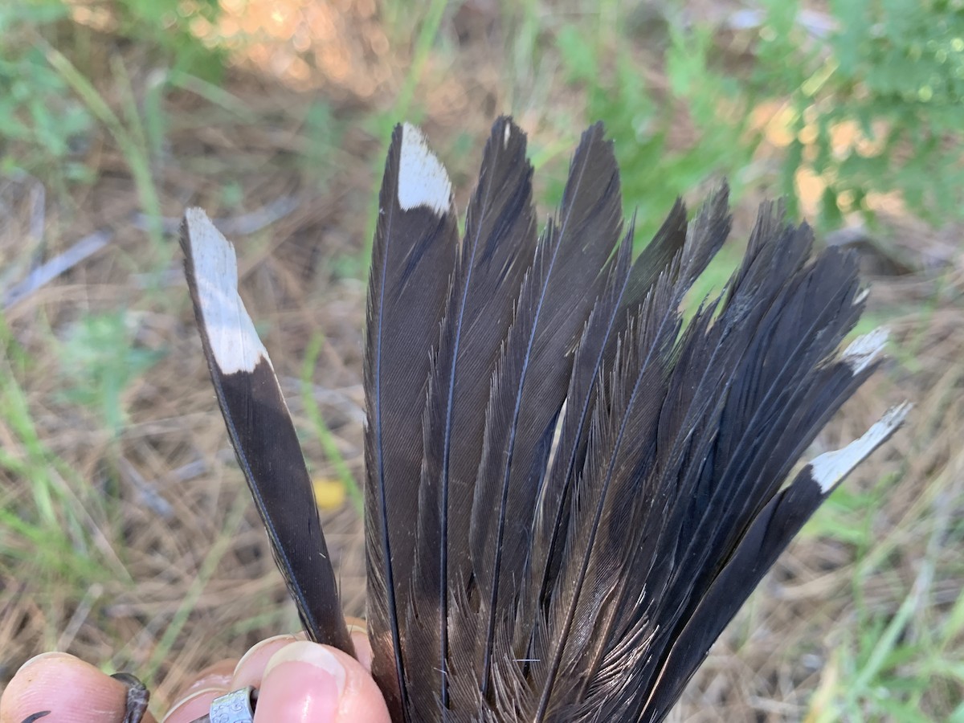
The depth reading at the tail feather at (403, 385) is 0.112 metres.
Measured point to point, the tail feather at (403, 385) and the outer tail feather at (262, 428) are 0.021 metres apart.
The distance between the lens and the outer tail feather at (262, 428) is 0.110 metres.
